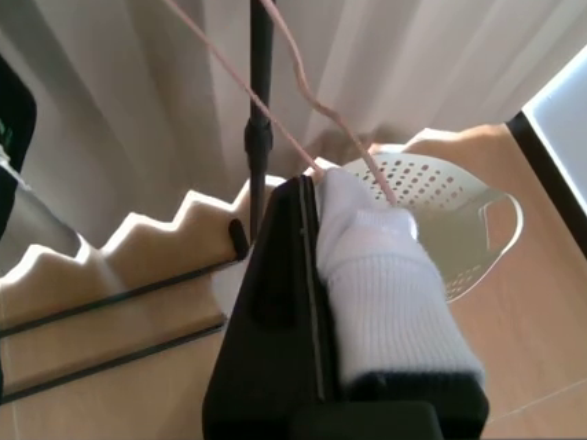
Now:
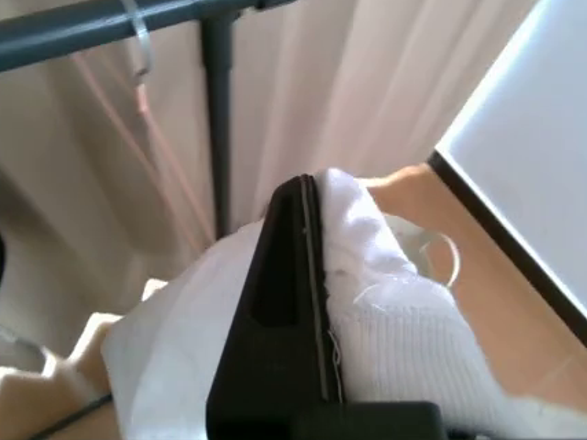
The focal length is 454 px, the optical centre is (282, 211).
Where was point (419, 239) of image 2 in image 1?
[481, 198]
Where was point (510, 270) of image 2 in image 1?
[576, 257]
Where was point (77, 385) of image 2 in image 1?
[107, 277]
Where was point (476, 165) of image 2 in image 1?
[564, 134]
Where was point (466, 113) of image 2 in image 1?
[567, 72]
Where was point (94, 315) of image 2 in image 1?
[130, 214]
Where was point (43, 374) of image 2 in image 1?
[76, 259]
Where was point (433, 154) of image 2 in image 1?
[518, 116]
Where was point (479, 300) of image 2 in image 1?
[532, 281]
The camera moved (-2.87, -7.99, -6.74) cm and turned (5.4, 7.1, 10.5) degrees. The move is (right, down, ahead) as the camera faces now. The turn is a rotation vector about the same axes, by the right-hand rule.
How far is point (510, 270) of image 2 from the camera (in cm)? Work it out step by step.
In image 1: (576, 257)
Lens distortion: small
Corrected for the turn = (576, 257) rotated by (-5.4, -7.1, -10.5) degrees = (511, 249)
Disparity in y = 249 − 270 = -21 px
Pixels from centre = 249 − 211 = 38 px
Depth = (focal length × move down − pixels from centre × move ahead) / disparity = (454 × (-7.99) − 38 × (-6.74)) / (-21) = (-3627.46 − (-256.12)) / (-21) = -3371.34 / (-21) = 160.5 cm
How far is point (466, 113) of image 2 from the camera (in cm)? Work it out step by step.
In image 1: (567, 72)
Lens distortion: small
Corrected for the turn = (567, 72) rotated by (-5.4, -7.1, -10.5) degrees = (465, 84)
Disparity in y = 84 − 113 = -29 px
Pixels from centre = 84 − 211 = -127 px
Depth = (focal length × move down − pixels from centre × move ahead) / disparity = (454 × (-7.99) − (-127) × (-6.74)) / (-29) = (-3627.46 − 855.98) / (-29) = -4483.44 / (-29) = 154.6 cm
